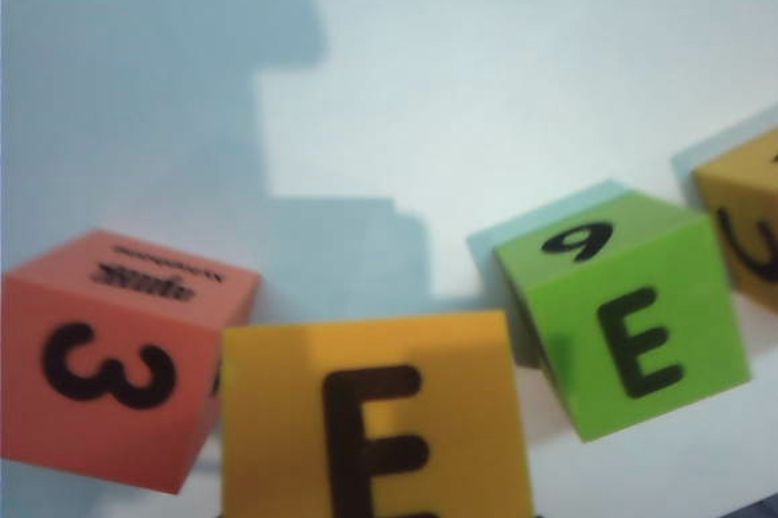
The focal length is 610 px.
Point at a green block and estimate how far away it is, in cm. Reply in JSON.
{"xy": [620, 283], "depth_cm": 15.7}
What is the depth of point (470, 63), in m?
0.185
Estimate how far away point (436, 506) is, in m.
0.088
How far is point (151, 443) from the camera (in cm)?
15.8
